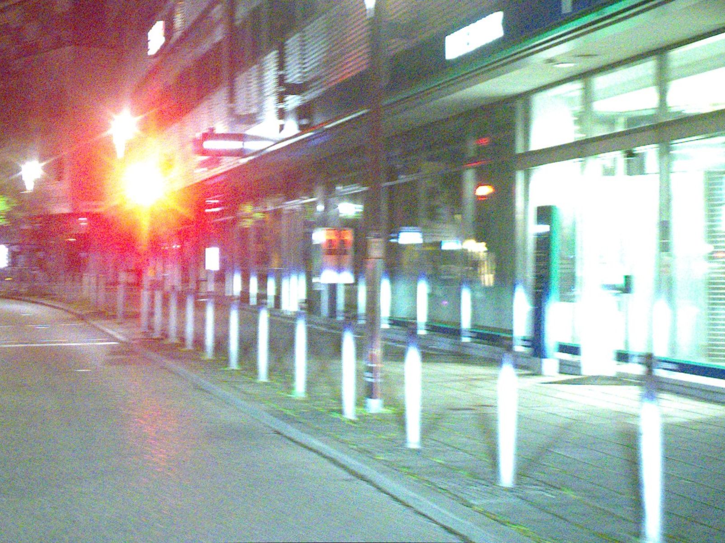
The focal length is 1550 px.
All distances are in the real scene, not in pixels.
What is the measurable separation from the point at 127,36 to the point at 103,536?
55599 mm

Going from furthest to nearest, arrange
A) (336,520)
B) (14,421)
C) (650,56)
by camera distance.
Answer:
(650,56) → (14,421) → (336,520)

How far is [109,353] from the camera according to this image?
2406 centimetres

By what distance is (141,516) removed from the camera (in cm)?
898

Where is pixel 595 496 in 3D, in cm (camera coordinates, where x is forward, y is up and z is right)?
(922, -133, 138)

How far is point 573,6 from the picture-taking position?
46.1 feet

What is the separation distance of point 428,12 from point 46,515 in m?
11.6

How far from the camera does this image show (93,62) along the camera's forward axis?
71905mm

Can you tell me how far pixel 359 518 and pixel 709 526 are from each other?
1981 millimetres

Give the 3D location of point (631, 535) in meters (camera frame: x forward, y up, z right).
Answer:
(7.91, -1.33, 1.37)

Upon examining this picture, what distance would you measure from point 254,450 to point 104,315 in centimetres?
2440

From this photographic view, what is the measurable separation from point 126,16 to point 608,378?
157 feet

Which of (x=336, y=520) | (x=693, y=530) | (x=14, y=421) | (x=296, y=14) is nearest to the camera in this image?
(x=693, y=530)

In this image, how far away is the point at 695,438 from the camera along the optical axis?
39.4 feet

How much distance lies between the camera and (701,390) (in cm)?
1510

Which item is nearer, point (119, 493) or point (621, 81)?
point (119, 493)

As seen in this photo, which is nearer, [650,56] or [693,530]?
[693,530]

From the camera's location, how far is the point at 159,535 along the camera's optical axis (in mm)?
8436

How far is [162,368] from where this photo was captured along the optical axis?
814 inches

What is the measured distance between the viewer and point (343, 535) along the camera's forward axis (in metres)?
8.42

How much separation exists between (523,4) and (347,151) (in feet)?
45.4

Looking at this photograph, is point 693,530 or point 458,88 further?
point 458,88

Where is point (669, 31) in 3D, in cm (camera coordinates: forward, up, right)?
(1445, 221, 285)
